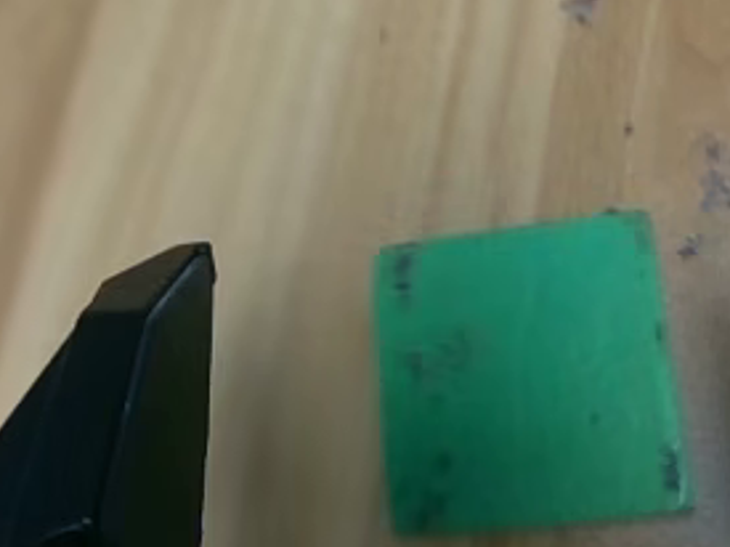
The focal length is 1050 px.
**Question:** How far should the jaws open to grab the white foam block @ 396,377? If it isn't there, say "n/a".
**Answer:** n/a

